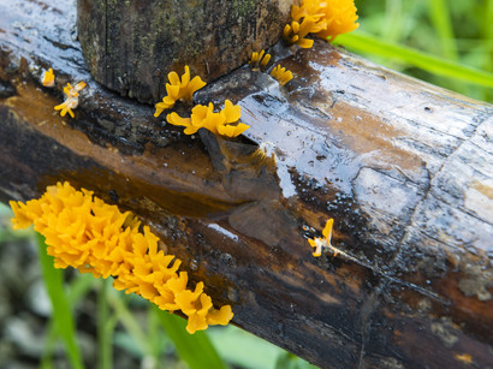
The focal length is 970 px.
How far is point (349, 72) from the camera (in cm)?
35.5
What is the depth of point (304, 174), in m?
0.337
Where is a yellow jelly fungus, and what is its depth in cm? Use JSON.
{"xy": [116, 250], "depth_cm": 34.5}
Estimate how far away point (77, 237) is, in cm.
34.7
